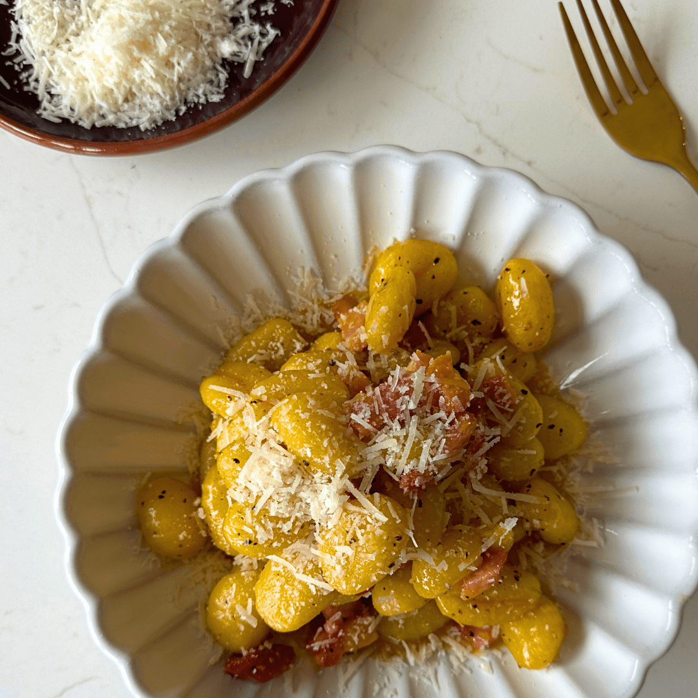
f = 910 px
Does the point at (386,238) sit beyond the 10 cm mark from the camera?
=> Yes.
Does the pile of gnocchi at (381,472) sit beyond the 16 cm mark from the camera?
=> Yes.
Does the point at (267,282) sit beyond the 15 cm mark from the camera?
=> Yes.
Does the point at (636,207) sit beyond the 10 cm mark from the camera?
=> Yes.
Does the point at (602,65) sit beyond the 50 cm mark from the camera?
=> No.
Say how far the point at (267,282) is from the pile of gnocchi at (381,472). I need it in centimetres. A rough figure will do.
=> 8 cm.
